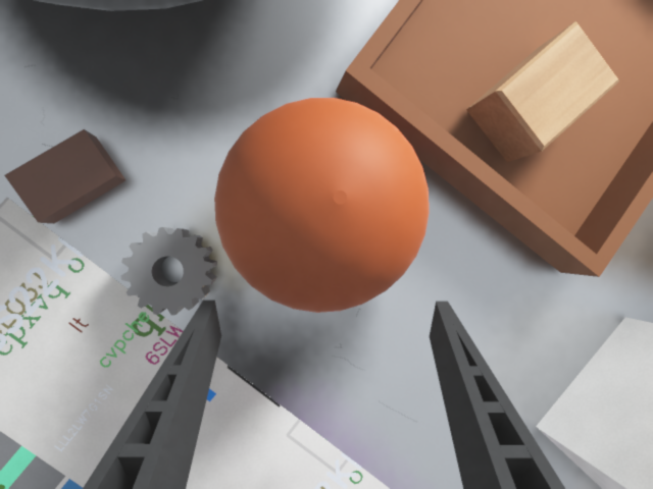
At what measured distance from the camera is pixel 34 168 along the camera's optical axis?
0.15m

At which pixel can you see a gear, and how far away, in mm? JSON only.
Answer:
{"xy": [152, 274], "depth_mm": 152}

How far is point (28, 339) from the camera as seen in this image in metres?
0.16

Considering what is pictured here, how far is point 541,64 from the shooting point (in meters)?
0.16

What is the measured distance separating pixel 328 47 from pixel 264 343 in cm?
12.0

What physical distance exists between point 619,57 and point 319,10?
130 mm

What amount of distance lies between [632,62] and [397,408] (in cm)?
17.9

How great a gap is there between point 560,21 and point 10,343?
0.822 ft

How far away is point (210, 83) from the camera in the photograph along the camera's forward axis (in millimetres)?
168

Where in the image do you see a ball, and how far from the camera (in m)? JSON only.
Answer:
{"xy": [321, 205], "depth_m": 0.108}

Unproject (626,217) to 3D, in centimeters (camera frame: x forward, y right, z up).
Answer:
(16.9, 11.6, 1.0)

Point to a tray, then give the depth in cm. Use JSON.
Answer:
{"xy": [560, 178], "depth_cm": 18.6}

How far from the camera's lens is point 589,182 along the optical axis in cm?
18.8

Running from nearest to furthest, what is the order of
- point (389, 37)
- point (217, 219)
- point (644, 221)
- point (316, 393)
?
point (217, 219), point (389, 37), point (316, 393), point (644, 221)

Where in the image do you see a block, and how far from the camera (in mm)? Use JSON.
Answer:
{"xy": [65, 177], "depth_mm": 150}

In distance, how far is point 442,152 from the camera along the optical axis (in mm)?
161

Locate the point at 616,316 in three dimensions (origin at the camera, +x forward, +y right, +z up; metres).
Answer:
(0.194, 0.128, -0.032)

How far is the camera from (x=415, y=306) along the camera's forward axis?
18.1 cm

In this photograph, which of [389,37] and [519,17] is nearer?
[389,37]

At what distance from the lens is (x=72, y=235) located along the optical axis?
162mm

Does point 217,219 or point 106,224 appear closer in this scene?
point 217,219
